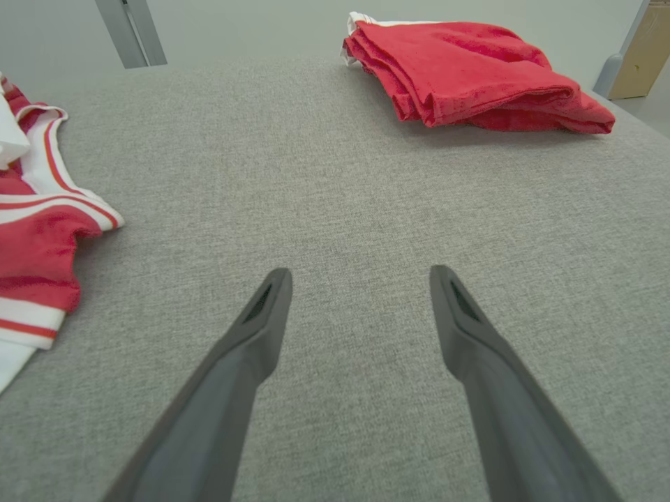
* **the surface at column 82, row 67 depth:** 0.604 m
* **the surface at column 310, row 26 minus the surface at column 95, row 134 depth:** 0.380 m
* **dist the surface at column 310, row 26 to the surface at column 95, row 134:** 0.517 m
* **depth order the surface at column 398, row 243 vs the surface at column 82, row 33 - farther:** the surface at column 82, row 33
